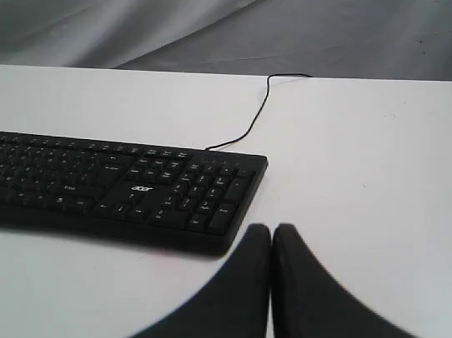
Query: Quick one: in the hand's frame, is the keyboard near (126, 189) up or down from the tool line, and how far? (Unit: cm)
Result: 10.2 cm down.
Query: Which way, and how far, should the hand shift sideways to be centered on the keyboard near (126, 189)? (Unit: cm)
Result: 14.1 cm left.
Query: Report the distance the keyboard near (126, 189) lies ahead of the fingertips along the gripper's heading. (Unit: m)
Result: 0.284 m.
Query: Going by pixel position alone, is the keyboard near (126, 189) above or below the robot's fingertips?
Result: Above.
